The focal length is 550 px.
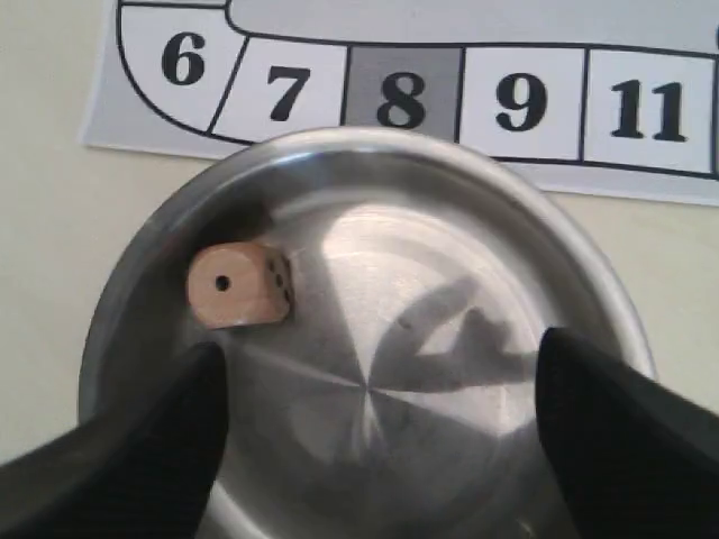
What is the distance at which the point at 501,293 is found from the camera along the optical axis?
20.8 cm

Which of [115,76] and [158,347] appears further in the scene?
[115,76]

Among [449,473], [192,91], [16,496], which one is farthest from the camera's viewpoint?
[192,91]

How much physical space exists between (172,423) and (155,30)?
19.9 cm

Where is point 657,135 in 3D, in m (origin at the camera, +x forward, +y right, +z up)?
(0.208, 0.112, 0.042)

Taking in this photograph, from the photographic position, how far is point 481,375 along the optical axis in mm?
206

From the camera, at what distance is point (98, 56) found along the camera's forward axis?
241 mm

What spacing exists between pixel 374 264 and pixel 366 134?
0.059m

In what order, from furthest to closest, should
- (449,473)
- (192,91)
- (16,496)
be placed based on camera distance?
(192,91) > (449,473) > (16,496)

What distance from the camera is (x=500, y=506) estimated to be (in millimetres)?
198

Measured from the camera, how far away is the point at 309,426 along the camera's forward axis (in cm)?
21.2

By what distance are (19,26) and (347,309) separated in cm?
19.2

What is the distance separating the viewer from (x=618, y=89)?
212 millimetres

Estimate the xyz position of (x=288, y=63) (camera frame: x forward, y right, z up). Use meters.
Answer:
(0.230, -0.029, 0.076)

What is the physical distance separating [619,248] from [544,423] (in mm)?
113

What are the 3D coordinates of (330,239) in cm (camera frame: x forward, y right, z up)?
(21.9, -1.1, 0.3)

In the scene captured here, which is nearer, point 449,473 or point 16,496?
point 16,496

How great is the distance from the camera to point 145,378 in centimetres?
20.0

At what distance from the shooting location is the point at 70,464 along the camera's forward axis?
2.76 inches

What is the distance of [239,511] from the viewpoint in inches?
8.16

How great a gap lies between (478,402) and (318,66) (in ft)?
0.481

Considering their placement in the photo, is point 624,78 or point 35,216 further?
point 35,216

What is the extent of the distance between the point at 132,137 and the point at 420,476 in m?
0.179
